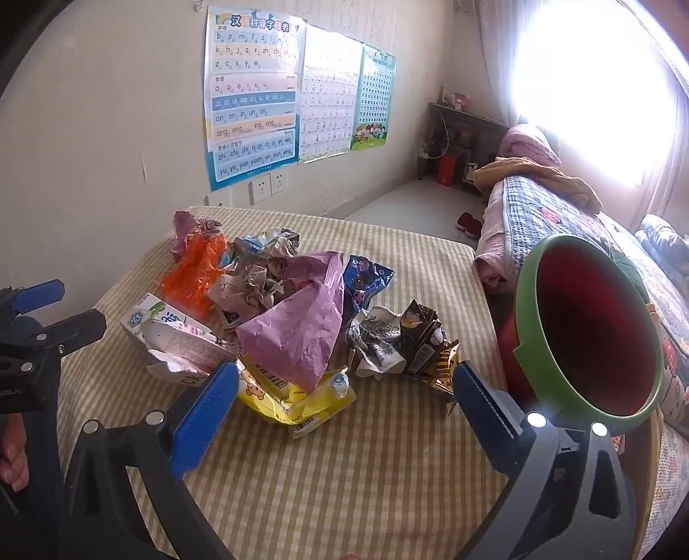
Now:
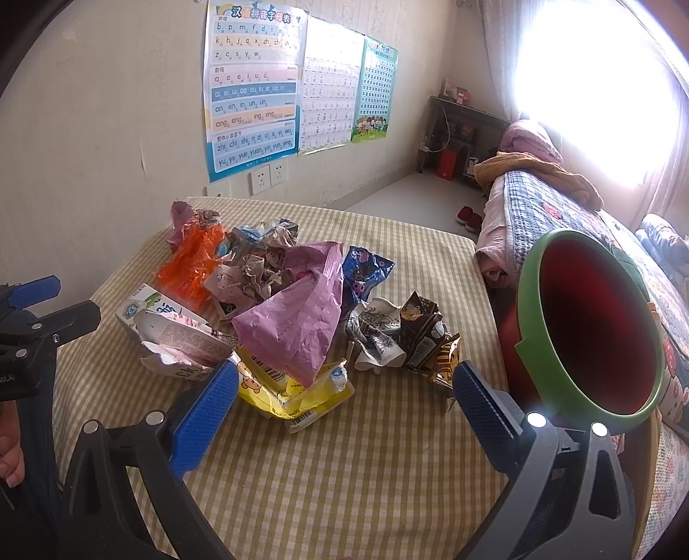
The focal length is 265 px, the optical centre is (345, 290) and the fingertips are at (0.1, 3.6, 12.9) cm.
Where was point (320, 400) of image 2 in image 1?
[322, 406]
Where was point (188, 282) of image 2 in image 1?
[191, 292]
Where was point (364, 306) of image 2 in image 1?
[365, 314]
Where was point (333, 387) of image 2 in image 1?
[335, 394]
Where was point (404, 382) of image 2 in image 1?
[404, 388]
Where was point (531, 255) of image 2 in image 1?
[529, 261]
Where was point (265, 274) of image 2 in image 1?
[267, 283]
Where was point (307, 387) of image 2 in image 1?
[310, 394]
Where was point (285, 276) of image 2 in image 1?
[287, 286]
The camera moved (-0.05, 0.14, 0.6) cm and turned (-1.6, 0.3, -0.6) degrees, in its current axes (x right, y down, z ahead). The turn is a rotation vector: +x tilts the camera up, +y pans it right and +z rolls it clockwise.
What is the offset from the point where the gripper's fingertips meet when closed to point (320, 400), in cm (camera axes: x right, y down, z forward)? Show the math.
Same point in image 1: (322, 406)
Lens distortion: small
Corrected for the turn = (322, 406) rotated by (1.6, -0.3, 0.6) degrees = (320, 397)
Disparity in y = 397 - 400 = -3 px, too small to triangulate
Estimated depth ≈ 17.6 cm
Right of the camera ≈ -1.7 cm
Down from the camera ≈ 7.8 cm
Offset = (right, down, depth) - fingertips = (-1.7, 7.8, 17.6) - (0.1, 3.6, 12.9) = (-1.8, 4.2, 4.7) cm
Between the fingers? no
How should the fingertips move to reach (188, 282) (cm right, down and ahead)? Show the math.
Same point in image 1: (191, 292)
Lens distortion: too large to triangulate
Estimated depth ≈ 25.9 cm
Right of the camera ≈ -17.5 cm
Down from the camera ≈ -0.9 cm
Offset = (right, down, depth) - fingertips = (-17.5, -0.9, 25.9) - (0.1, 3.6, 12.9) = (-17.6, -4.5, 13.0) cm
Between the fingers? no
